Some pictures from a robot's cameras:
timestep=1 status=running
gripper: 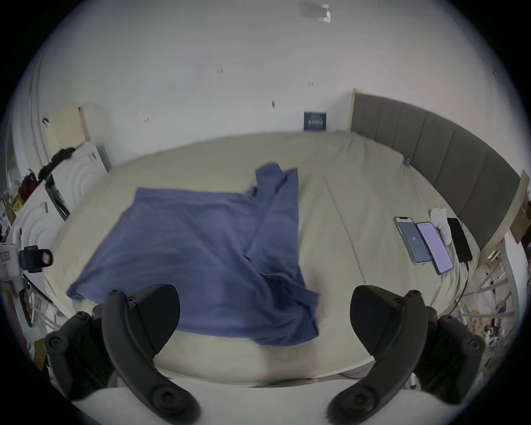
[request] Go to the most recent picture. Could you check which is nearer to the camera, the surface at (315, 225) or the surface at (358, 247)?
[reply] The surface at (358, 247)
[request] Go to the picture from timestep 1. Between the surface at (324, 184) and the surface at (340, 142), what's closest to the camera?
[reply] The surface at (324, 184)
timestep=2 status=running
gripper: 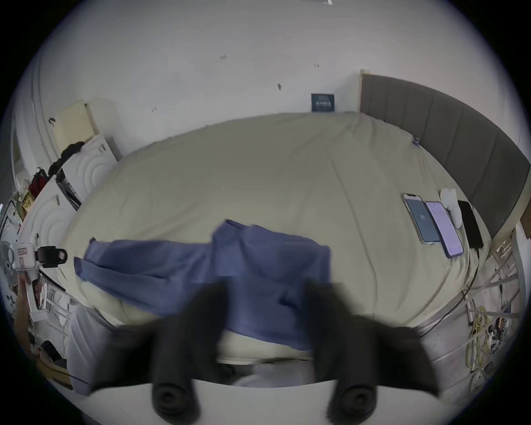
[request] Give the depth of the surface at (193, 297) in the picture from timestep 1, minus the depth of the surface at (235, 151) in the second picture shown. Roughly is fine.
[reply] -31 cm
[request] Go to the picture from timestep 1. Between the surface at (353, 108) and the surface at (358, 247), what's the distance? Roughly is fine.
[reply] 109 cm
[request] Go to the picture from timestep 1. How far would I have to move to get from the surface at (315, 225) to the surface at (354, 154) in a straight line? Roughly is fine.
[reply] 54 cm
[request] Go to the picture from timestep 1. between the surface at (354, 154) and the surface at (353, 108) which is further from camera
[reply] The surface at (353, 108)
